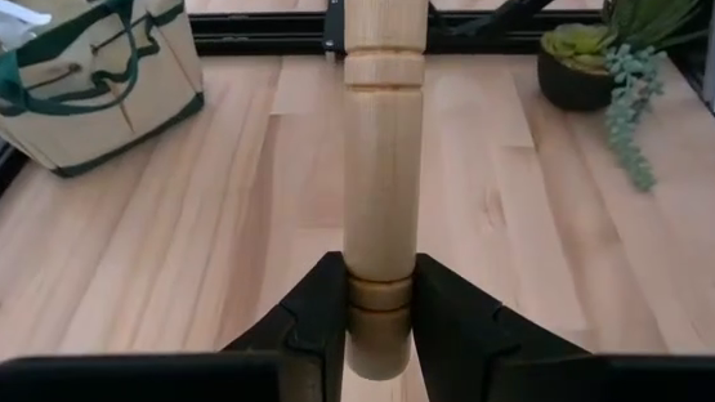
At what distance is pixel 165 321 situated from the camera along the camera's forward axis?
0.31 meters

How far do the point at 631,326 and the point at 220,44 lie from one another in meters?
0.53

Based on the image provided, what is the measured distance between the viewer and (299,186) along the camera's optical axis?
39.8 cm

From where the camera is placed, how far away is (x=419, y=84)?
8.9 cm

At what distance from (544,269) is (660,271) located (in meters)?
0.09

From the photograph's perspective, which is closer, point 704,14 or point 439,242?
point 439,242

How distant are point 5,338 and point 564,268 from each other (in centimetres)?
44.2

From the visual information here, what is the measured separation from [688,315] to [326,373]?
1.179 ft

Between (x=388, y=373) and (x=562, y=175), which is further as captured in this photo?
(x=562, y=175)

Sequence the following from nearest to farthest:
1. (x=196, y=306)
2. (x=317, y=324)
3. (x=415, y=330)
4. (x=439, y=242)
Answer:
(x=317, y=324) < (x=415, y=330) < (x=196, y=306) < (x=439, y=242)

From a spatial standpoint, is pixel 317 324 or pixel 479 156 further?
pixel 479 156

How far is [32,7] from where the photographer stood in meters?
0.37

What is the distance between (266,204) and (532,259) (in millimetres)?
236

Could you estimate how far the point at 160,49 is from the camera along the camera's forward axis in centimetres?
38.7

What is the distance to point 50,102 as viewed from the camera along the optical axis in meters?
0.30

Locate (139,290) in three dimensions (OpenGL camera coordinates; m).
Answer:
(-0.177, -0.073, -0.330)

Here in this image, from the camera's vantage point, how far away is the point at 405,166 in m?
0.09

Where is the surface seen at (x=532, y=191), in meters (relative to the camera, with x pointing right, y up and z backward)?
(0.162, 0.009, -0.392)

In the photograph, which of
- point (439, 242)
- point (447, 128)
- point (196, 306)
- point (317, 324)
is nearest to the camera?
point (317, 324)

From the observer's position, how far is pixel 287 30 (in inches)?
21.96

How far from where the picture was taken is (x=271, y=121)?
1.498 feet

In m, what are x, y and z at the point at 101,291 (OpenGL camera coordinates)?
(-0.210, -0.074, -0.329)

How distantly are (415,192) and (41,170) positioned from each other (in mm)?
468
